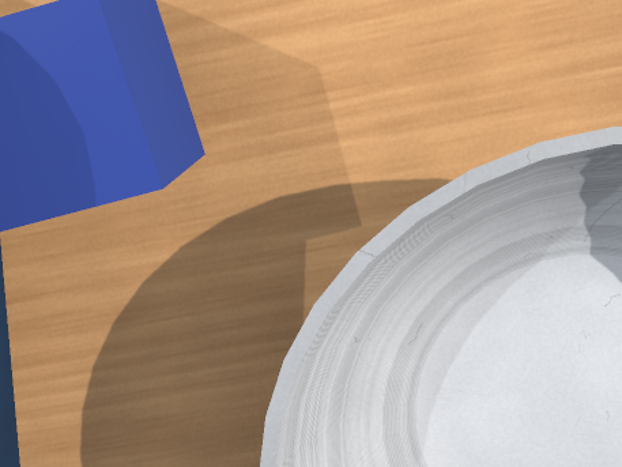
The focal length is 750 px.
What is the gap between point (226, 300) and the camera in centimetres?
17.6

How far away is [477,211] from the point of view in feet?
0.48

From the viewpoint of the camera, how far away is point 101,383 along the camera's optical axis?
7.24 inches

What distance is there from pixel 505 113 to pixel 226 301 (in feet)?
0.25

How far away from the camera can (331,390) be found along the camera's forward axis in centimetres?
15.9

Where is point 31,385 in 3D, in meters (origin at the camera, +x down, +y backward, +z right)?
(0.037, -0.185, -0.067)

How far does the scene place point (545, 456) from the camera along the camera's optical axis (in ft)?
0.58

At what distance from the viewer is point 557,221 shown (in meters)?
0.16

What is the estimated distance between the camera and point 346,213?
0.17 metres

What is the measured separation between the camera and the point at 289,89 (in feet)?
0.53

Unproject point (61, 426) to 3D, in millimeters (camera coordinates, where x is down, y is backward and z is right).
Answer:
(48, -188, -61)

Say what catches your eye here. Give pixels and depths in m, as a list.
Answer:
- bowl (550, 369): 0.171 m
- block (55, 110): 0.130 m
